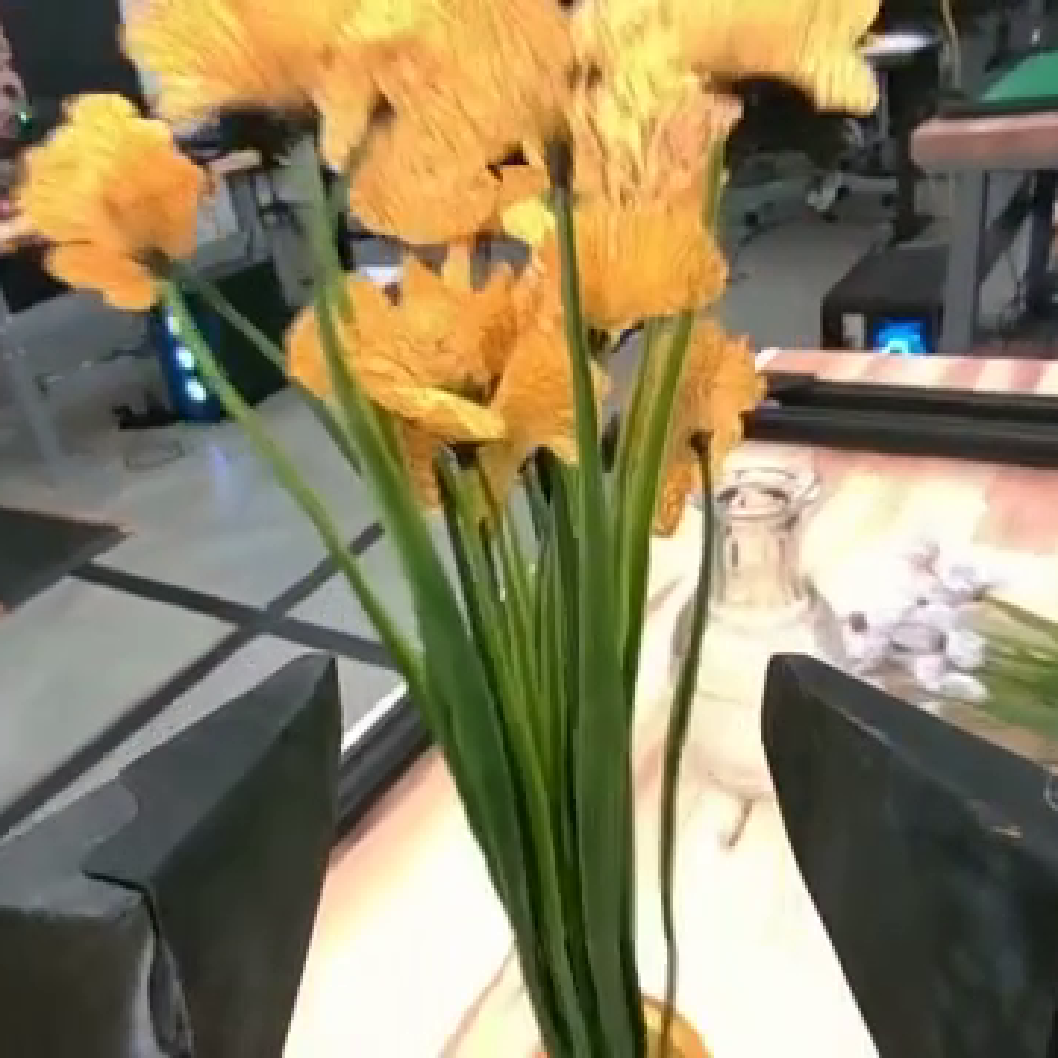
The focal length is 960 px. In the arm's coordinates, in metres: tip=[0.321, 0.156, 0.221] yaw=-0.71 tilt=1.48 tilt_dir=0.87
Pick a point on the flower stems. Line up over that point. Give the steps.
Flower stems: at (527, 677)
Spot straight below the gripper: below the picture
Error right in the picture ≈ -0.003 m
Error up in the picture ≈ 0.028 m
Picture right, in the arm's axes = (cos(yaw), sin(yaw)) = (cos(-0.71), sin(-0.71)) = (0.758, -0.652)
Picture up, in the arm's axes = (-sin(yaw), cos(yaw)) = (0.652, 0.758)
Move = error right × picture right + error up × picture up = -0.003 × (0.758, -0.652) + 0.028 × (0.652, 0.758) = (0.016, 0.023) m
New position = tip + move = (0.321, 0.156) + (0.016, 0.023) = (0.337, 0.179) m
Length of the move = √(0.016² + 0.023²) = 0.028 m
Lined up to begin with (within 0.02 m)? 0.028 ≥ 0.02, so no
